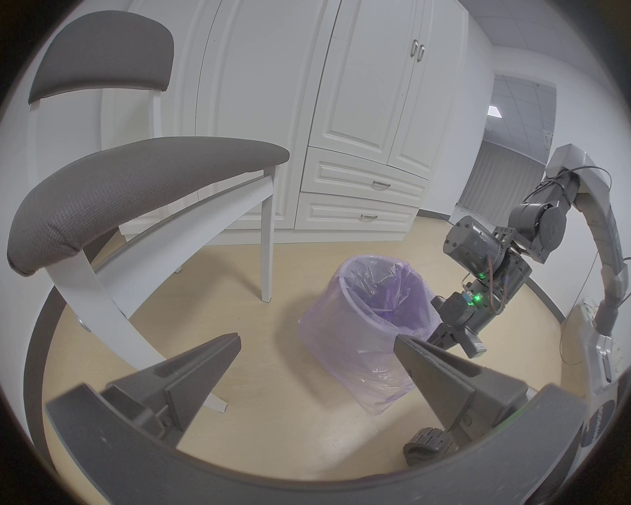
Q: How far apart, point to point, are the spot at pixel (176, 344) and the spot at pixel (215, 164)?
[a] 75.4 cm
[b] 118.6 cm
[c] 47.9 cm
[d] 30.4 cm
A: [c]
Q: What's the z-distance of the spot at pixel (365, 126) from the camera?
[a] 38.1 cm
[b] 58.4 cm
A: [b]
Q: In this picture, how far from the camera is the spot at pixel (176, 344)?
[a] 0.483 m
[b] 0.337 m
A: [b]
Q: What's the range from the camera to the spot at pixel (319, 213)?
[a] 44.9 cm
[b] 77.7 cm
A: [b]
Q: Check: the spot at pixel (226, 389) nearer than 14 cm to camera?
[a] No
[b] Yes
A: [a]
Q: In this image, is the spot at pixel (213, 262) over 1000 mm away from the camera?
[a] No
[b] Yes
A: [a]
